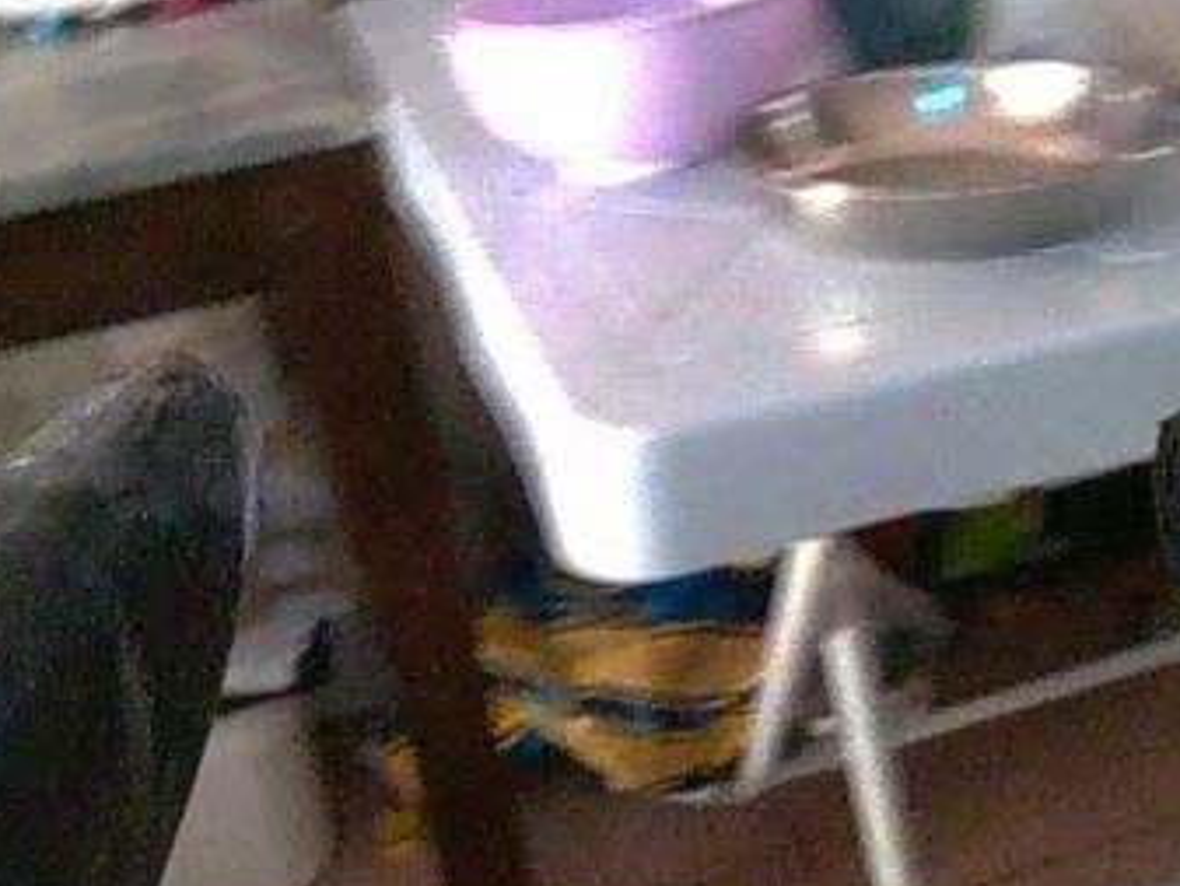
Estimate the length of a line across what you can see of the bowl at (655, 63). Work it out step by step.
Physical span ≈ 13.5 cm
Endpoints: (468, 95), (834, 34)
Apparent span = √((834 − 468)² + (95 − 34)²) = 371 px
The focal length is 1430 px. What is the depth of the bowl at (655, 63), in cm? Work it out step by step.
Depth = focal length × physical span ÷ apparent span = 1430 × 13.5 ÷ 371 = 52.0 cm
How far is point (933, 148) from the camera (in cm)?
49.2
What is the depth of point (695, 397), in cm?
35.2
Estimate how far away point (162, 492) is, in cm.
8.3
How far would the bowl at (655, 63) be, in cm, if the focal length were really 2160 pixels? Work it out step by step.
Depth = focal length × physical span ÷ apparent span = 2160 × 13.5 ÷ 371 = 78.6 cm
